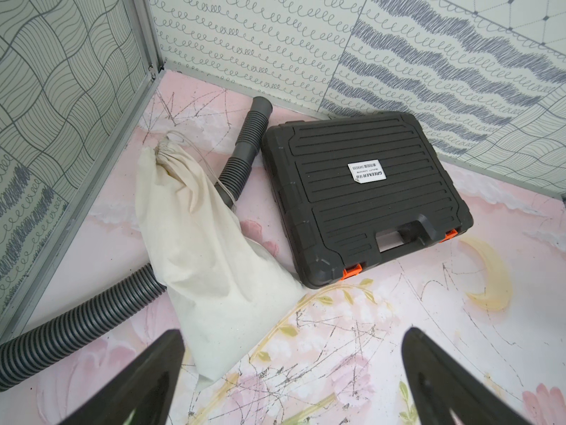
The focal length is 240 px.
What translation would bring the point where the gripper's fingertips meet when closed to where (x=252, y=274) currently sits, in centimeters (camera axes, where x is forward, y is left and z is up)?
(22.2, 4.3, -2.8)

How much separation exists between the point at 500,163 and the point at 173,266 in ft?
2.712

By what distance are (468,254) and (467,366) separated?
21.1 cm

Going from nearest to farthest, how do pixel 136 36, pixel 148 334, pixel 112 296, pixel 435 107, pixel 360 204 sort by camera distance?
pixel 112 296, pixel 148 334, pixel 360 204, pixel 136 36, pixel 435 107

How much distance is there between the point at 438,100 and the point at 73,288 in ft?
2.408

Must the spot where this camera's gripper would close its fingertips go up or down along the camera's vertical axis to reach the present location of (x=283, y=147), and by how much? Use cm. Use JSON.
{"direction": "up", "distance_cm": 15.4}

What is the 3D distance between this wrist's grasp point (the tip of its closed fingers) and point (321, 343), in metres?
0.332

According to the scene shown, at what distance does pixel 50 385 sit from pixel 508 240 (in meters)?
0.879

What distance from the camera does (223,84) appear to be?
56.0 centimetres

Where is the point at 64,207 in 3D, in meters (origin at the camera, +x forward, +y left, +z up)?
(0.420, 0.371, 0.008)

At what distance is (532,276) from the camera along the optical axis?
1.745 feet

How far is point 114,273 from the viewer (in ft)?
1.189

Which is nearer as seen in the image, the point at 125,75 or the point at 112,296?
the point at 112,296

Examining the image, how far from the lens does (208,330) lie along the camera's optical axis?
0.293 m

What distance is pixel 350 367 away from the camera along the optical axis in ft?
1.254

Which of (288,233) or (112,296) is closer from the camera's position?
(112,296)

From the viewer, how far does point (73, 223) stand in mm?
419

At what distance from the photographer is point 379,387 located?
38.0 centimetres

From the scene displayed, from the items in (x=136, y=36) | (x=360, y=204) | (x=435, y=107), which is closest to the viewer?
(x=360, y=204)

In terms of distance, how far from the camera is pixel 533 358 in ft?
1.494

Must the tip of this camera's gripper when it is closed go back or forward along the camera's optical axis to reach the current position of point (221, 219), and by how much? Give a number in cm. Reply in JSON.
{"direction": "forward", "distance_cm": 23.2}

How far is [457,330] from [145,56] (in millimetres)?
827

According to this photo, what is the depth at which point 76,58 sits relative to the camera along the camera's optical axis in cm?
37.2

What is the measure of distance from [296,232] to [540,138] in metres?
0.648

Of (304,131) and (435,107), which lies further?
(435,107)

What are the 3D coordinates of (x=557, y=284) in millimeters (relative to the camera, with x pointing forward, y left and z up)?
(538, -650, -160)

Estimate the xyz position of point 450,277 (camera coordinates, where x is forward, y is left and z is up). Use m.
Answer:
(0.483, -0.350, -0.126)
